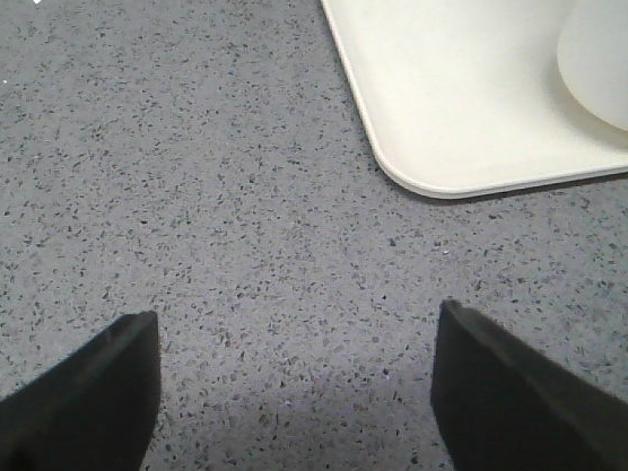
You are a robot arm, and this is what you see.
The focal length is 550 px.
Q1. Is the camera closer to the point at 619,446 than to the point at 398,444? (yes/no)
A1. Yes.

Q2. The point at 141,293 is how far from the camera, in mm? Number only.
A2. 238

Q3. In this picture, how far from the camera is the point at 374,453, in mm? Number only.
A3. 206

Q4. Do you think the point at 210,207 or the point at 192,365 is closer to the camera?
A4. point at 192,365

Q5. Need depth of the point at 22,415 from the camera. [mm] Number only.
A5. 73

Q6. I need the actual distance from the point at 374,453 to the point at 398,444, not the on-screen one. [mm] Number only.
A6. 9

